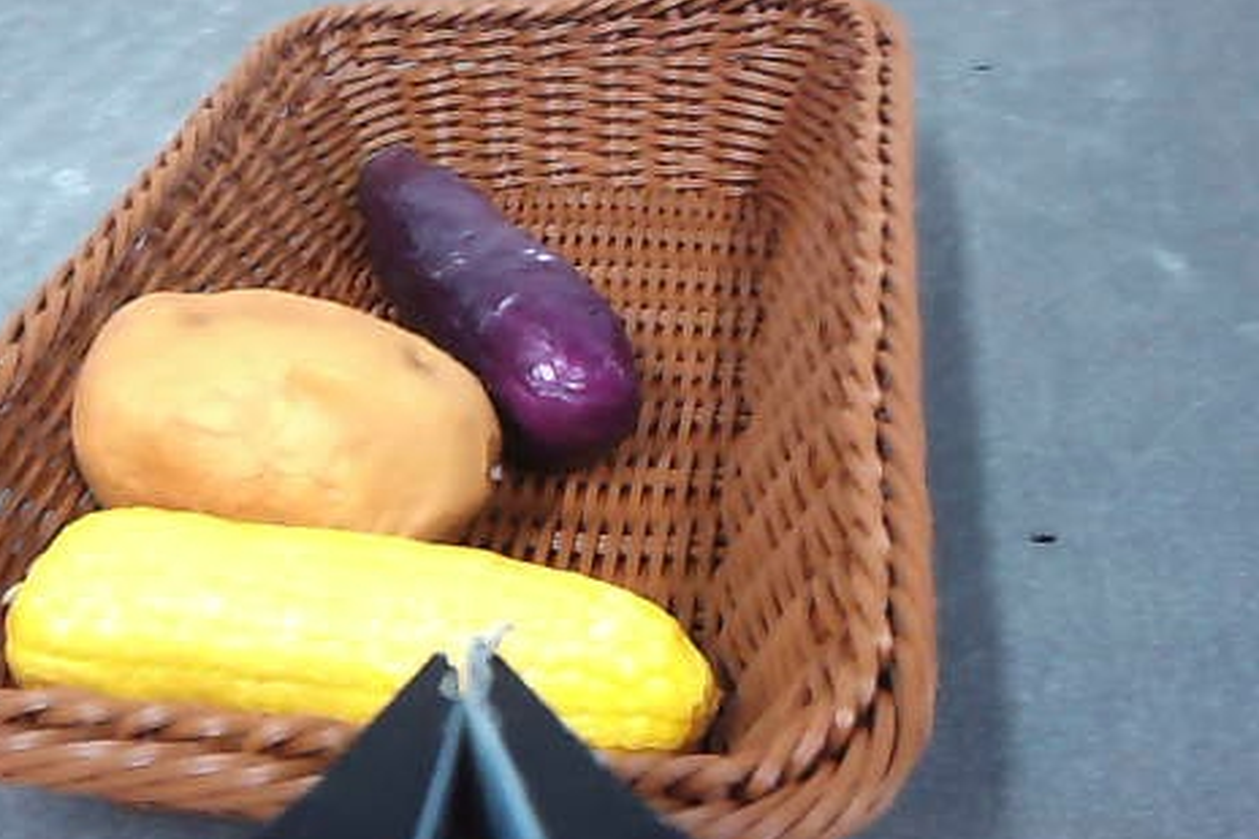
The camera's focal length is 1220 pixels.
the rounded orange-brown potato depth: 236 millimeters
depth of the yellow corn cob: 216 millimeters
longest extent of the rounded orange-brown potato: 86 millimeters
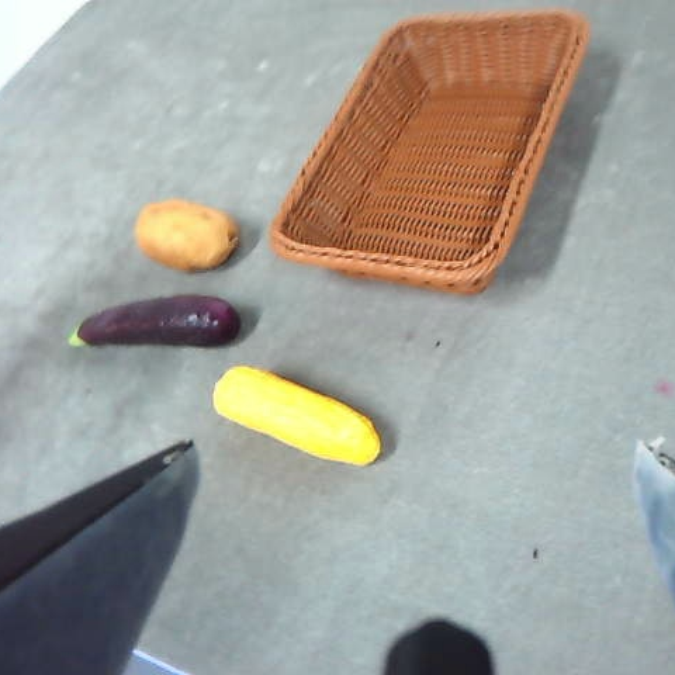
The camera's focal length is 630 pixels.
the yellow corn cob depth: 424 millimeters
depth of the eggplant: 495 millimeters
